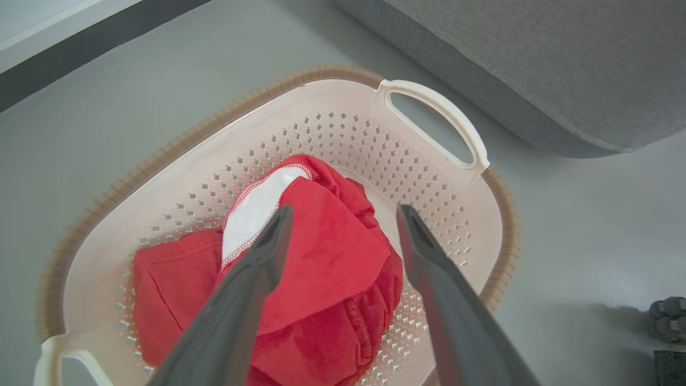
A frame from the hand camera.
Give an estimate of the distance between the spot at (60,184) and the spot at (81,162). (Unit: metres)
around 0.03 m
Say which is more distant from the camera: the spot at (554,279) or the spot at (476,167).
the spot at (554,279)
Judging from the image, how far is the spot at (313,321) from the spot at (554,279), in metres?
around 0.34 m
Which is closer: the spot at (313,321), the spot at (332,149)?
the spot at (313,321)
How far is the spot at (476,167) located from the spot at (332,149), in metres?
around 0.16 m
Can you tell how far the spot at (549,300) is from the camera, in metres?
around 0.33 m
